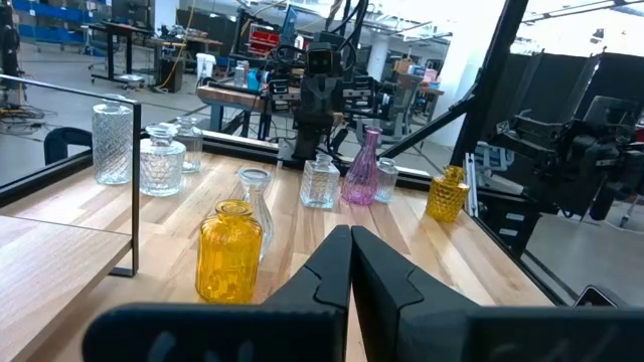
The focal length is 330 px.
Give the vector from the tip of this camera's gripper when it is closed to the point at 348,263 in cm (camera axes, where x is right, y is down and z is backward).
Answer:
(-0.4, 0.0, 3.3)

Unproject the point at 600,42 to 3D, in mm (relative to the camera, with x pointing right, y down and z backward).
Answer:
(3163, -1617, -3695)

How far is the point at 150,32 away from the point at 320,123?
4624 millimetres

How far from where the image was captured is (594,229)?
11.629 ft

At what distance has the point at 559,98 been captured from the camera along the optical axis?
7.149 feet

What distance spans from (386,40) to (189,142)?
402.3 cm

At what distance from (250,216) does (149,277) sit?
131 millimetres

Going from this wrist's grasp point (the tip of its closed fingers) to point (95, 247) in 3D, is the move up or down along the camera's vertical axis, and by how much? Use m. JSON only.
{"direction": "down", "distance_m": 0.040}

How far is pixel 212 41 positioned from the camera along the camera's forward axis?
416.3cm

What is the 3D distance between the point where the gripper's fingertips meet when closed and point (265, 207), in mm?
286

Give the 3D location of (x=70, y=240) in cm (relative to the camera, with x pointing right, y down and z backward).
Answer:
(-23.4, 5.3, -29.9)

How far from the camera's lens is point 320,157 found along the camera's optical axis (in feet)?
1.901

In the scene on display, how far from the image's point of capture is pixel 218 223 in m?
0.306

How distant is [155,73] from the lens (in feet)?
15.658

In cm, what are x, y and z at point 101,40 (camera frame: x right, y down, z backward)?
(-328.3, -211.1, -475.2)

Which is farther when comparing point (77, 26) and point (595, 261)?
point (77, 26)

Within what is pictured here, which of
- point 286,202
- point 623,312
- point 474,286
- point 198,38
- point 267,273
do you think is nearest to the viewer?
point 623,312

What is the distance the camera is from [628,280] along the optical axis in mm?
2569

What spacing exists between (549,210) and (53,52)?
6.445 m

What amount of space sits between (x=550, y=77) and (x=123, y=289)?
277.4 centimetres

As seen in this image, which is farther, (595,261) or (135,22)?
(135,22)

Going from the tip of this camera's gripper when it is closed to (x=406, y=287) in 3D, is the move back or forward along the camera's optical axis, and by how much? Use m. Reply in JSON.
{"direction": "back", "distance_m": 0.044}

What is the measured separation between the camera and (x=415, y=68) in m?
4.060

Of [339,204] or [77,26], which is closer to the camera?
[339,204]

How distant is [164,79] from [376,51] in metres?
3.098

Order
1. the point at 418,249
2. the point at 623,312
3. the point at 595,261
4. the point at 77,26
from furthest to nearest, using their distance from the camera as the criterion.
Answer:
the point at 77,26, the point at 595,261, the point at 418,249, the point at 623,312

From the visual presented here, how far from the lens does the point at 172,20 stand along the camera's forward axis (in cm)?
424.8
